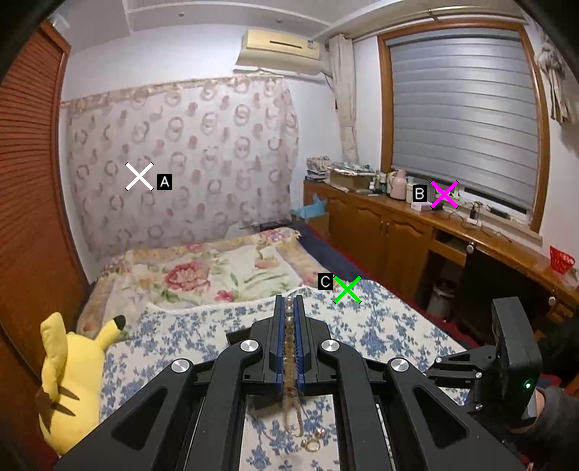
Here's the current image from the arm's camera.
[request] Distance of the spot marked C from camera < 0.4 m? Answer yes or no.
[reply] no
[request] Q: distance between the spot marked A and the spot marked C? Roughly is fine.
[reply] 1.9 m
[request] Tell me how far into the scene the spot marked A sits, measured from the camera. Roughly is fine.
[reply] 1.6 m
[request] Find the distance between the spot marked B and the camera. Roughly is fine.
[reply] 1.4 m
